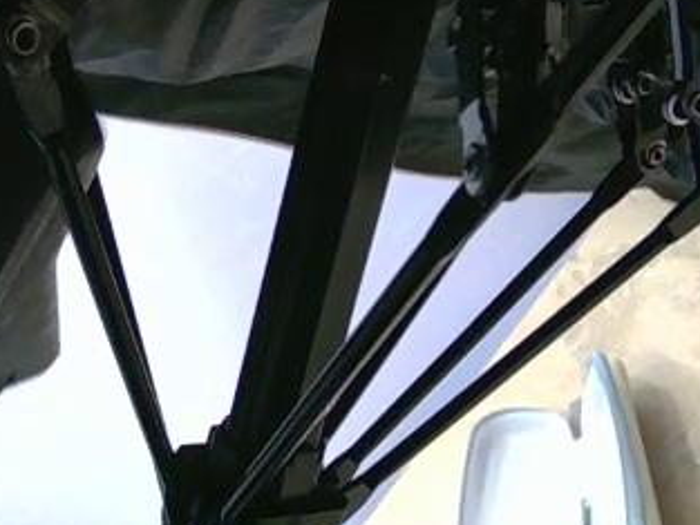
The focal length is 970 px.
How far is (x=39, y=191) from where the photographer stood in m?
0.108

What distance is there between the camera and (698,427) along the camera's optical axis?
611 mm

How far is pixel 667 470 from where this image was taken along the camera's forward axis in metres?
0.613

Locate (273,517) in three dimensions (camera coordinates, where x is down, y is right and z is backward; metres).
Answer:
(0.029, -0.009, -0.109)

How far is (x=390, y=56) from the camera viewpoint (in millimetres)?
104

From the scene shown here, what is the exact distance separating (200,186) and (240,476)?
61.7cm

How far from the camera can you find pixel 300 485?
0.359 ft

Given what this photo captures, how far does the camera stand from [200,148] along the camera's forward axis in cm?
70.3

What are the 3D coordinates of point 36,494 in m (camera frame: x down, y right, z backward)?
(0.186, -0.251, -0.743)

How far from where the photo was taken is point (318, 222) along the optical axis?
0.345 feet

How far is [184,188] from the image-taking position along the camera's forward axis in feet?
2.322

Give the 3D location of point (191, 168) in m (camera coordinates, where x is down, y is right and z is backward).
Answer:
(-0.068, -0.118, -0.705)

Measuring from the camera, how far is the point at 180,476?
0.109m
